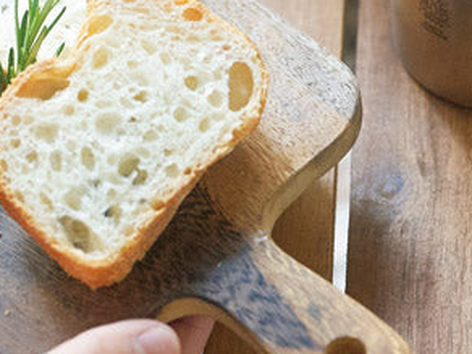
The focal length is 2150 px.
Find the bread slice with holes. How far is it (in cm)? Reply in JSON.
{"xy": [122, 126], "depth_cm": 70.1}
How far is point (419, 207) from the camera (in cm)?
74.7
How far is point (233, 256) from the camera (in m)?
0.693
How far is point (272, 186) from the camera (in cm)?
70.9
